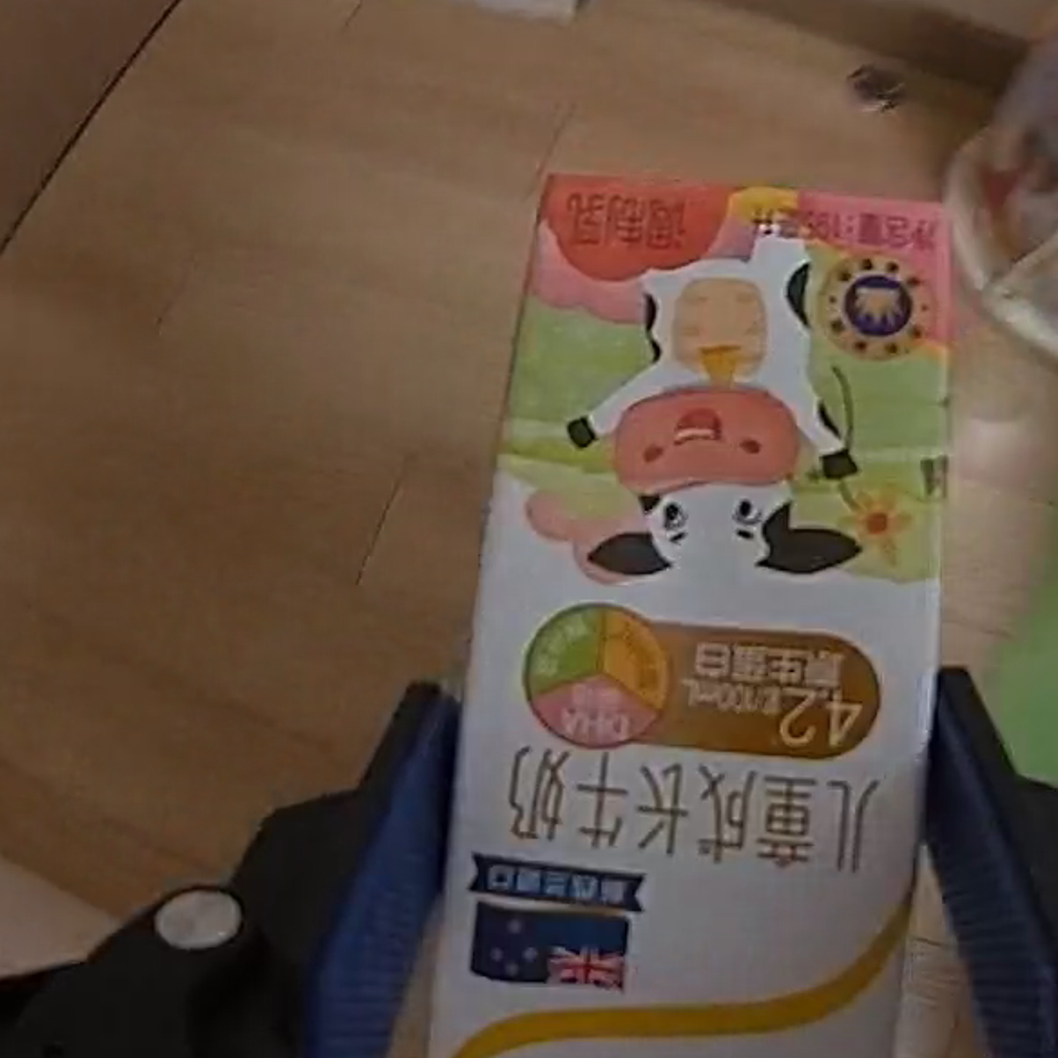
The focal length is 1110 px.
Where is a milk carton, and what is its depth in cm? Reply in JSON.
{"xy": [665, 1006], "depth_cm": 9.5}
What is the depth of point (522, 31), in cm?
103.1
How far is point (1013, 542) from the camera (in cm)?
85.8
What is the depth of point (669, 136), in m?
0.990
